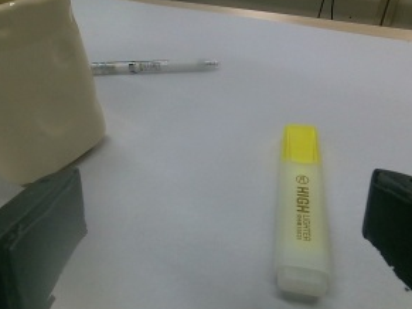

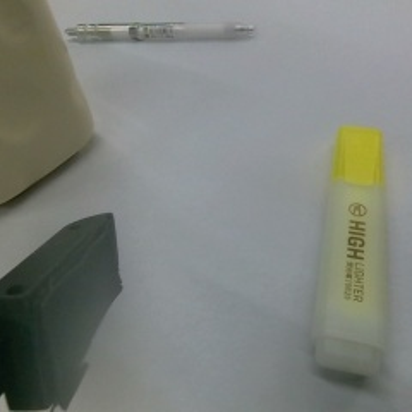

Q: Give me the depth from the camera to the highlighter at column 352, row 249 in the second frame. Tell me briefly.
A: 145 mm, roughly.
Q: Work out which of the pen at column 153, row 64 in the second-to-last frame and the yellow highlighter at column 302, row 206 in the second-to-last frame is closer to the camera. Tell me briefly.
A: The yellow highlighter, it seems.
